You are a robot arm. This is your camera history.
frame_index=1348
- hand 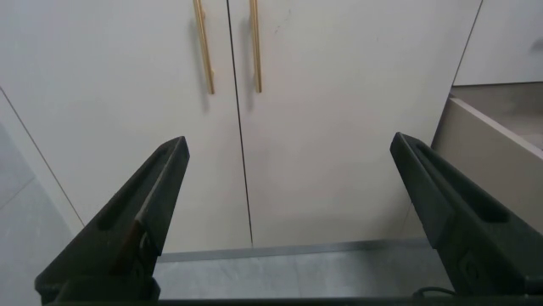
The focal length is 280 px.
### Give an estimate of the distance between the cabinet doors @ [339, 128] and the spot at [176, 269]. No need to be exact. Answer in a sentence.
I'd say 0.67 m.

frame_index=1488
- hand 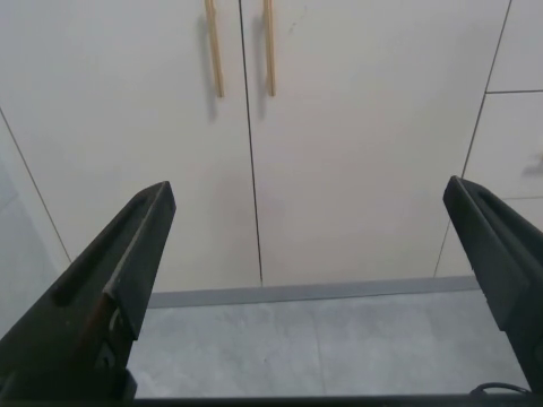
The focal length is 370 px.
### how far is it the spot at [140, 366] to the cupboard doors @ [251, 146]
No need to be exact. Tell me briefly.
Approximately 0.60 m.

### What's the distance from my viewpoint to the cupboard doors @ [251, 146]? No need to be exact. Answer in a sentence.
I'd estimate 0.66 m.

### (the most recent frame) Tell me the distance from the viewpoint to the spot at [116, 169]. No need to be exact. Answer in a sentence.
That's 0.67 m.

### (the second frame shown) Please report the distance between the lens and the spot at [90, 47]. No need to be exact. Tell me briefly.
About 0.55 m.

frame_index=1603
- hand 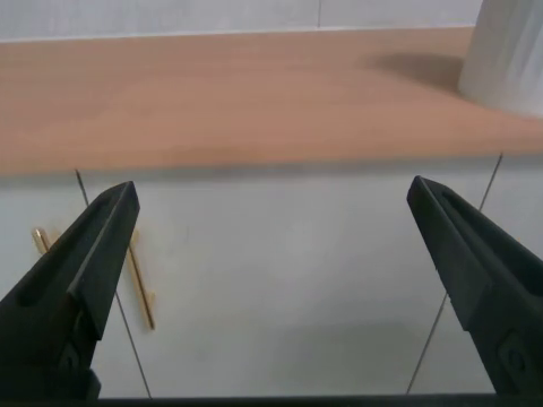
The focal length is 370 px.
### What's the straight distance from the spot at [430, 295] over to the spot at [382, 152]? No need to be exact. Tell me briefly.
roughly 0.24 m

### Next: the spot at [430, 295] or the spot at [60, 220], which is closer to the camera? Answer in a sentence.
That's the spot at [60, 220].

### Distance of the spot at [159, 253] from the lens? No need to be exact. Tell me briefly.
0.36 m or so.

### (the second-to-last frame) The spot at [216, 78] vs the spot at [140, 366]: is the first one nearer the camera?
Yes

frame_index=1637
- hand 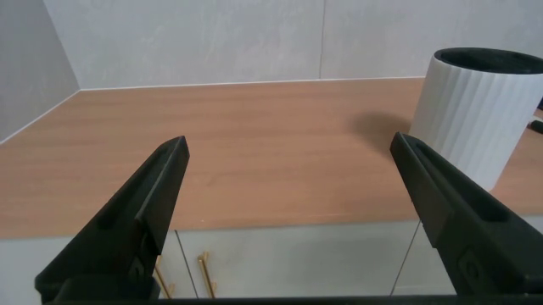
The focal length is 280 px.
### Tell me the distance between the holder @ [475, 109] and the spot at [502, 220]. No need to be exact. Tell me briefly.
Somewhere around 0.36 m.

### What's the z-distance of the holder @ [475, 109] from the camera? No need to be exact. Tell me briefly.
0.36 m or so.

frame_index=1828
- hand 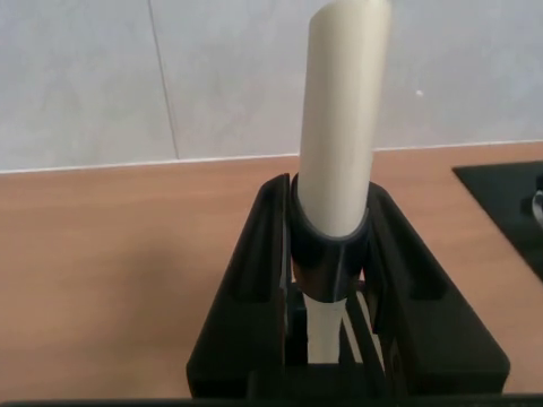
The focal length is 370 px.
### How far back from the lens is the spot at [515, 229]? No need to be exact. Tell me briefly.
0.57 m.

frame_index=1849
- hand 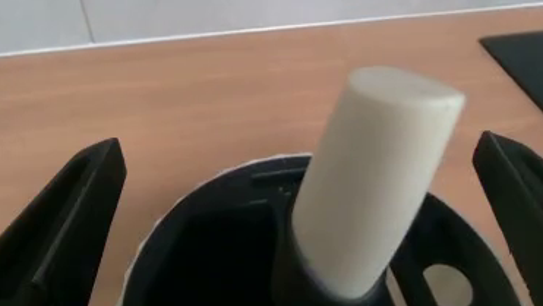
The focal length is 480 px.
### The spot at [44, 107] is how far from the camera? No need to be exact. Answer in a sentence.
Its depth is about 0.52 m.

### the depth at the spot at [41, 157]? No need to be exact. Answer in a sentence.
The depth is 0.47 m.

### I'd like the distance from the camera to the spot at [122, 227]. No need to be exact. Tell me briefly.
Estimated at 0.40 m.

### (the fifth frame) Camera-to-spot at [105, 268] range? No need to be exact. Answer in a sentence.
I'd say 0.49 m.

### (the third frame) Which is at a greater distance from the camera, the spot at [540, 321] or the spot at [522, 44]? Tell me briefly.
the spot at [522, 44]

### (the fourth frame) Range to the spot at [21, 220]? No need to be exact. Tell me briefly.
Roughly 0.43 m from the viewpoint.

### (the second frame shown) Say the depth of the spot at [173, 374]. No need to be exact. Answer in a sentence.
The camera is 0.86 m from the spot at [173, 374].

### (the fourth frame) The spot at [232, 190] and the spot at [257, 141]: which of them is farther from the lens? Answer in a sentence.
The more distant is the spot at [257, 141].

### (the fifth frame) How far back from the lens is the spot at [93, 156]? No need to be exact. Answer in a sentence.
The spot at [93, 156] sits about 0.66 m away.

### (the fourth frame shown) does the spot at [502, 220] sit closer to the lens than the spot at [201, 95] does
Yes

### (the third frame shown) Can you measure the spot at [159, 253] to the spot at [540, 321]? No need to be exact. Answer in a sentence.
The distance is about 0.33 m.

